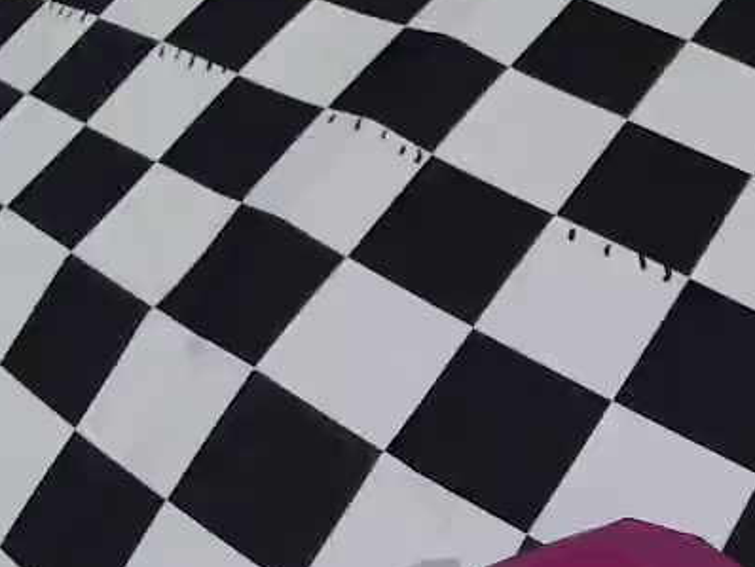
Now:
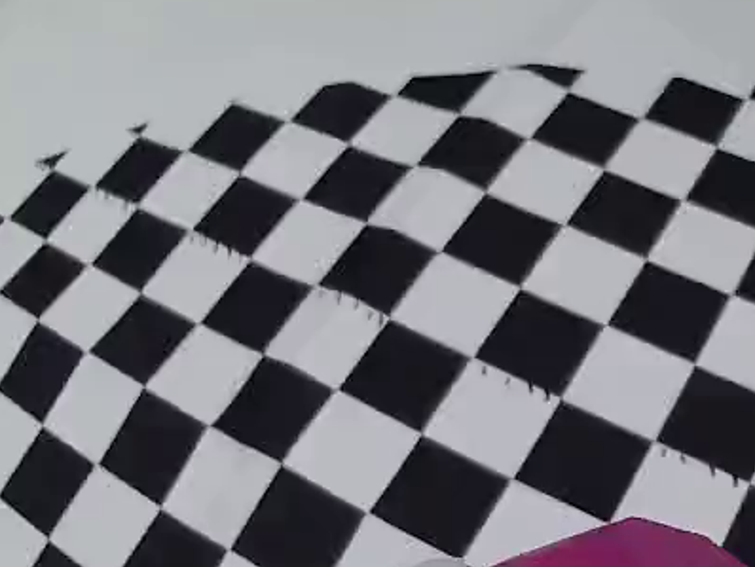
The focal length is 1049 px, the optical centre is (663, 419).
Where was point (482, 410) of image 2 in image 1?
[565, 291]
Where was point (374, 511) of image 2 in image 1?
[394, 445]
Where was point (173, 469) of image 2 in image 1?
[99, 372]
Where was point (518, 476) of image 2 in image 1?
[620, 396]
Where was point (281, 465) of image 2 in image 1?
[253, 369]
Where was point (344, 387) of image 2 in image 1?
[357, 254]
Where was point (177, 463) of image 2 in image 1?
[105, 363]
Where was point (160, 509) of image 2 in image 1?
[74, 431]
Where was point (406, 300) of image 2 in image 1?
[458, 129]
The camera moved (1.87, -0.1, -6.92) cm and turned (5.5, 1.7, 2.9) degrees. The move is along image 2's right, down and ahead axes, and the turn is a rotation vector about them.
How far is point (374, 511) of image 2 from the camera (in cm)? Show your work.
Match in image 1: (394, 445)
Lens distortion: too large to triangulate
Depth by eye ~ 18.8 cm
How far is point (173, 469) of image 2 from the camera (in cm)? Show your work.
Match in image 1: (99, 372)
Lens distortion: too large to triangulate
Depth by eye ~ 18.7 cm
